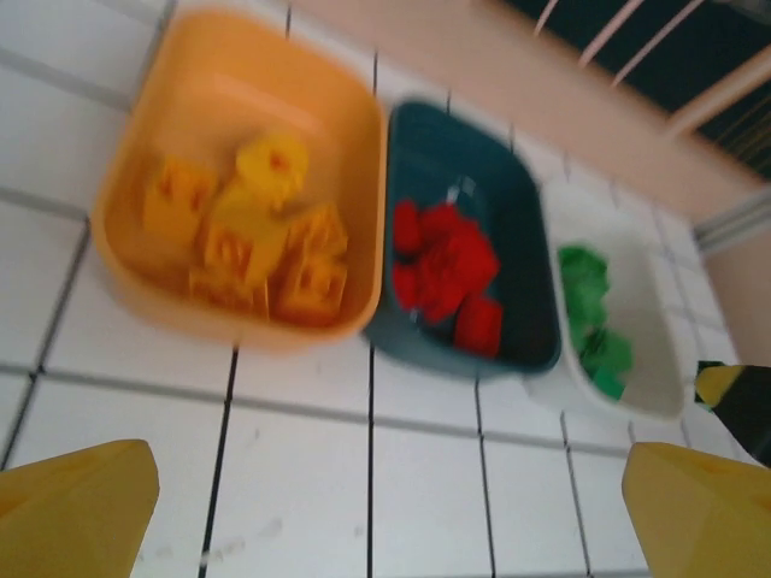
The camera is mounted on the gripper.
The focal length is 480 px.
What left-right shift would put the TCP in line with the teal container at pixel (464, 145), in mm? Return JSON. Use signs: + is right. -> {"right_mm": 74}
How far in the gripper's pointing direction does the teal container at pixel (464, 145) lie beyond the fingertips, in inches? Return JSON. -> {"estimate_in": 16.0}
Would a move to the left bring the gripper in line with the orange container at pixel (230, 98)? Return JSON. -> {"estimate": true}
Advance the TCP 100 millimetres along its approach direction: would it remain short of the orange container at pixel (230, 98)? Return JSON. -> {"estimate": true}
